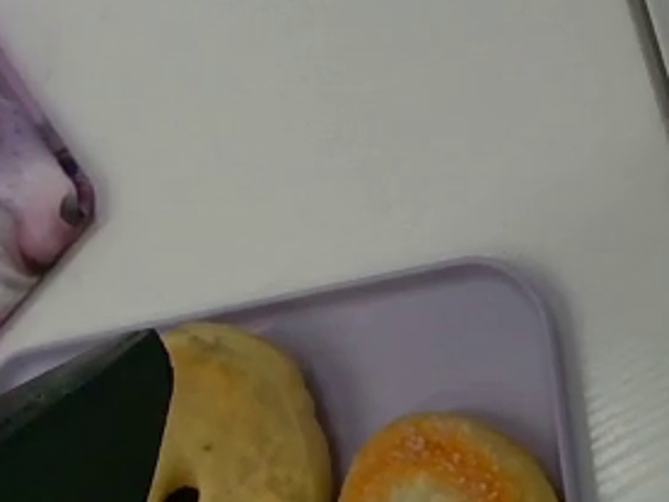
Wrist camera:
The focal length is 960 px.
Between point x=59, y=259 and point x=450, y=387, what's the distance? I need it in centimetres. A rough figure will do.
That's roughly 23 centimetres.
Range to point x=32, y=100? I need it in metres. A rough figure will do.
0.54 metres, roughly.
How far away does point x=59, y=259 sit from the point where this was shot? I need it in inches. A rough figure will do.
Around 20 inches.
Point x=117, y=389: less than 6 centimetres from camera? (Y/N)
N
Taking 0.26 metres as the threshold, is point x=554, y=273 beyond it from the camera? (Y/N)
Y
